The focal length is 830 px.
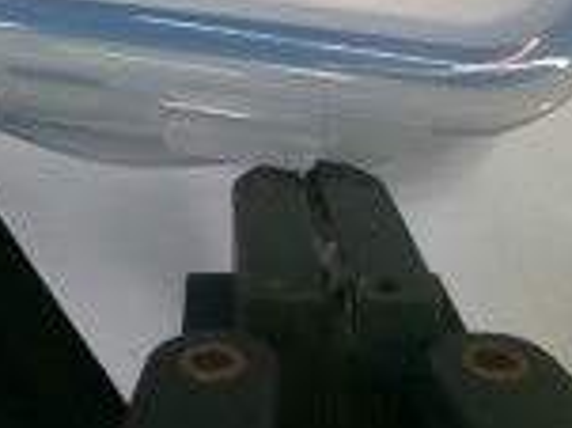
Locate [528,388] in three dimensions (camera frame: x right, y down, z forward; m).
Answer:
(0.020, 0.015, 0.071)

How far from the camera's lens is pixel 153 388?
0.069 m

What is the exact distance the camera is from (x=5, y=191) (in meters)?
0.157

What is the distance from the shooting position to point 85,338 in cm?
15.2

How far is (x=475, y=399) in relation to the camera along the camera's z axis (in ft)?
0.226

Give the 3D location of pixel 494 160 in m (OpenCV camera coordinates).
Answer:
(0.038, -0.010, 0.152)

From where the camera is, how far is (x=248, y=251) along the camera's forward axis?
89 millimetres

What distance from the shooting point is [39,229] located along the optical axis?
6.12 inches

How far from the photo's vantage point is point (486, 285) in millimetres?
148

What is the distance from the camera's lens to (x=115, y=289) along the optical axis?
0.501 ft

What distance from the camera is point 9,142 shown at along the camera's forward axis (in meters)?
0.159

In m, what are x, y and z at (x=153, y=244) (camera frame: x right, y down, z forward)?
(-0.025, 0.006, 0.154)
